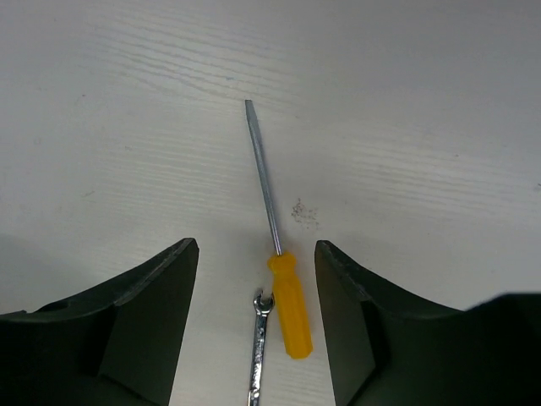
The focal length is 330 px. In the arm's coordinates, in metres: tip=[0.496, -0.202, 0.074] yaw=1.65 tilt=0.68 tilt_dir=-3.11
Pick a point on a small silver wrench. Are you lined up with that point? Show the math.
Small silver wrench: pixel (258, 355)
Going straight down, the gripper lands at: (255, 220)
Error right in the image ≈ 0.002 m
Error up in the image ≈ -0.092 m
Image right, in the arm's axes = (cos(yaw), sin(yaw)) = (cos(1.65), sin(1.65)) = (-0.079, 0.997)
Image up, in the arm's axes = (-sin(yaw), cos(yaw)) = (-0.997, -0.079)
Move = error right · image right + error up · image up = 0.002 · (-0.079, 0.997) + (-0.092) · (-0.997, -0.079) = (0.092, 0.009) m
New position = tip + move = (0.496, -0.202) + (0.092, 0.009) = (0.588, -0.193) m
Length of the move = √(0.092² + 0.009²) = 0.092 m
Lined up (within 0.02 m)? 0.092 ≥ 0.02, so no
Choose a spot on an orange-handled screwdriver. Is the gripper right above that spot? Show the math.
Orange-handled screwdriver: pixel (289, 306)
Going straight down, the gripper lands at: (255, 220)
Error right in the image ≈ 0.020 m
Error up in the image ≈ -0.050 m
Image right, in the arm's axes = (cos(yaw), sin(yaw)) = (cos(1.65), sin(1.65)) = (-0.079, 0.997)
Image up, in the arm's axes = (-sin(yaw), cos(yaw)) = (-0.997, -0.079)
Move = error right · image right + error up · image up = 0.020 · (-0.079, 0.997) + (-0.050) · (-0.997, -0.079) = (0.048, 0.024) m
New position = tip + move = (0.496, -0.202) + (0.048, 0.024) = (0.544, -0.178) m
Length of the move = √(0.048² + 0.024²) = 0.054 m
Lined up (within 0.02 m)? 0.054 ≥ 0.02, so no
